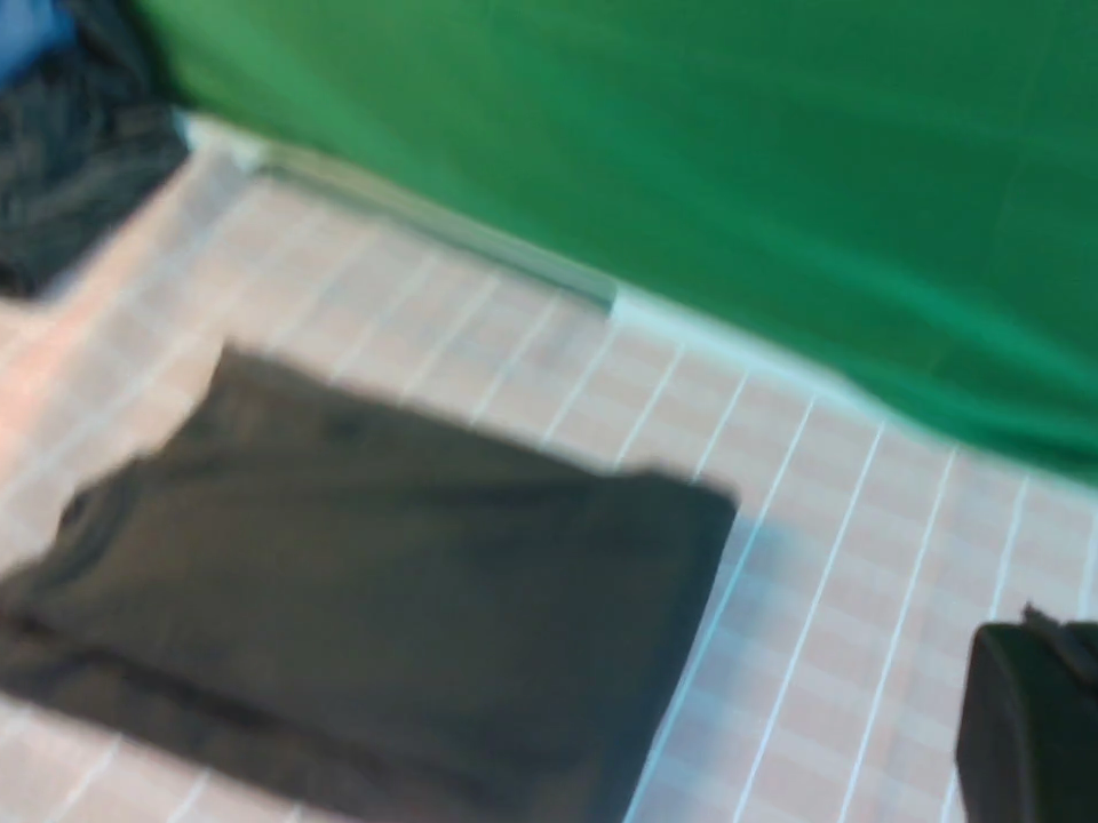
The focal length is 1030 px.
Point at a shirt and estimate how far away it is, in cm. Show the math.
Position in the image: (367, 593)
Endpoints: (61, 516), (674, 692)
Apparent size = √((674 - 61)² + (692 - 516)²) = 638 px
Physical size ≈ 37.9 cm
Distance = focal length · physical size / apparent size = 1030 · 37.9 / 638 = 61.2 cm
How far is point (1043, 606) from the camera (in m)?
0.636
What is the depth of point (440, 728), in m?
0.536
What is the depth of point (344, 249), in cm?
81.2
